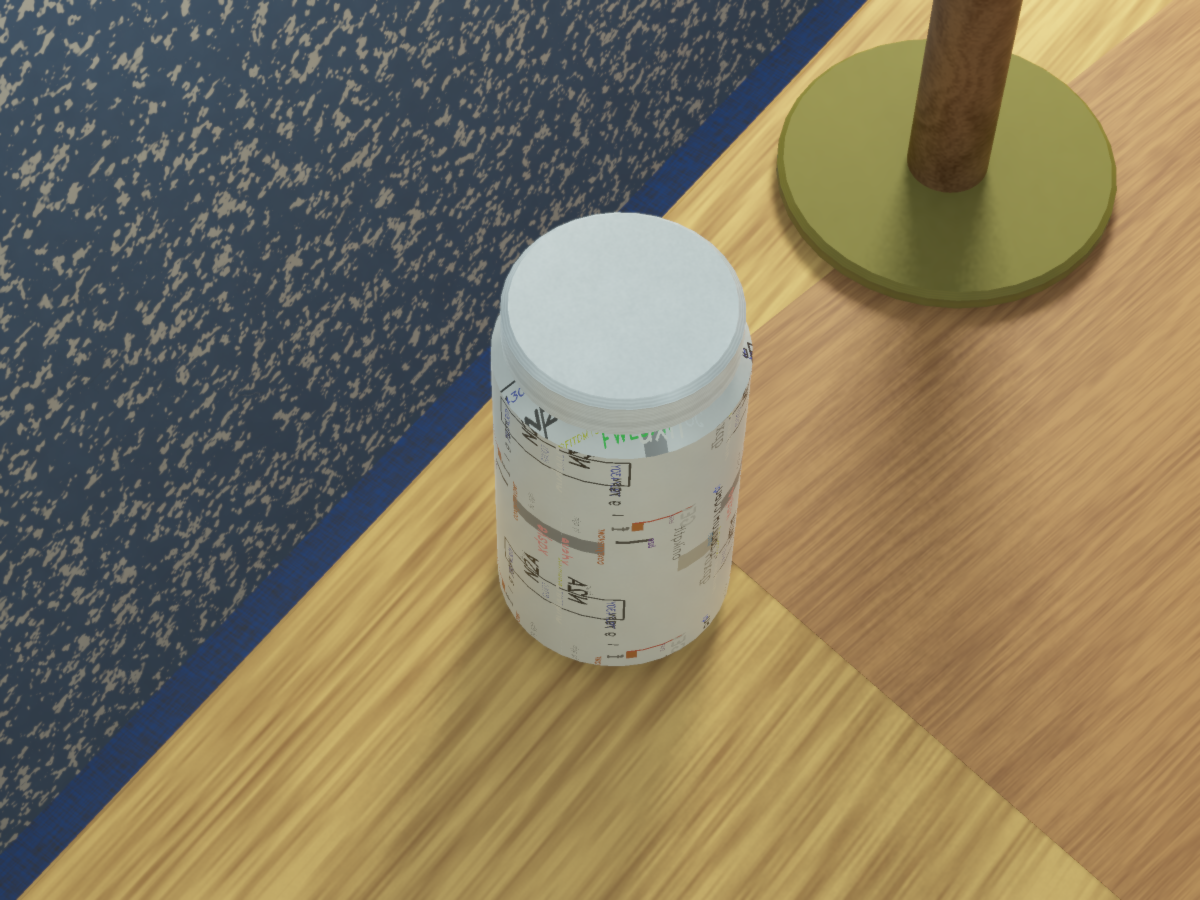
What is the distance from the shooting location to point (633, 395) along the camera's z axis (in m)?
0.666

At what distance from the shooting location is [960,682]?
774 mm

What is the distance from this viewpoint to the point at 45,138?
3.607 feet

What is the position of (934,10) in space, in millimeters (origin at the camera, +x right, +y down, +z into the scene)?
(101, -133, 811)

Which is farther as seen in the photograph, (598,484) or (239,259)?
(239,259)

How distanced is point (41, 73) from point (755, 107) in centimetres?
71.6

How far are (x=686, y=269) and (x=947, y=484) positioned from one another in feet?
0.524

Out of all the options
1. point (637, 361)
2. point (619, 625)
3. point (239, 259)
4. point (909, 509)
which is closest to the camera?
point (637, 361)

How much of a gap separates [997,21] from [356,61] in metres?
0.541

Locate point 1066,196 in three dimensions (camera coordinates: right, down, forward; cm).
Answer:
(15.1, -8.2, 86.6)

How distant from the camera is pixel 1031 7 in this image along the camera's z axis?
0.923m

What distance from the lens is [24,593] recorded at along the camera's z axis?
1.285m

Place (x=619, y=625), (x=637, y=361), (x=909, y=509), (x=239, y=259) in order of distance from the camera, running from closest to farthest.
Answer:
(x=637, y=361)
(x=619, y=625)
(x=909, y=509)
(x=239, y=259)

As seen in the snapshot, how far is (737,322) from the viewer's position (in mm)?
679

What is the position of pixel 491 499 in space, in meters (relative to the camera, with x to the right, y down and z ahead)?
(-0.033, 0.015, 0.807)

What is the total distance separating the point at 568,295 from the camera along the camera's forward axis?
683 millimetres

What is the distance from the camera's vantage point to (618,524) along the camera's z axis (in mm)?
706

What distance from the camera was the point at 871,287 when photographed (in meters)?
0.850

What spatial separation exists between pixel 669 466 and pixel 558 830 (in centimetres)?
12.2

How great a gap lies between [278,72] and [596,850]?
1.905ft

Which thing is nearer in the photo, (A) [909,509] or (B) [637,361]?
(B) [637,361]

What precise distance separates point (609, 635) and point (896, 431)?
126 mm

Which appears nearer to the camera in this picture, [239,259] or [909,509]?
[909,509]
